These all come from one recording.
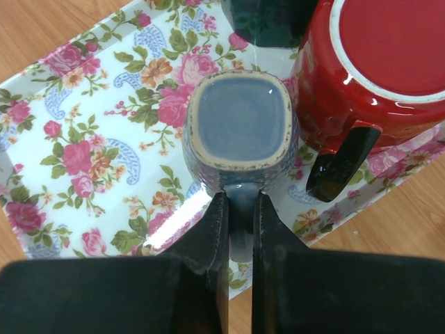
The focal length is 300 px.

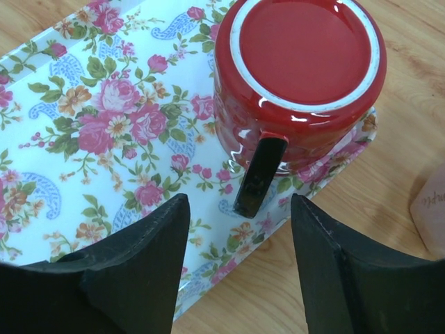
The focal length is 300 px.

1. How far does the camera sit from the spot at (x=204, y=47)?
Depth: 9.1 inches.
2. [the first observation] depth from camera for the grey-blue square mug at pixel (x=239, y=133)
Maybe 4.8 inches.
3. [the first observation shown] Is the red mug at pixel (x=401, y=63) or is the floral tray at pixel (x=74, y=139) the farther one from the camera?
The floral tray is the more distant one.
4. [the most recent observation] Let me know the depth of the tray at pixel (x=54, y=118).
Roughly 8.7 inches.
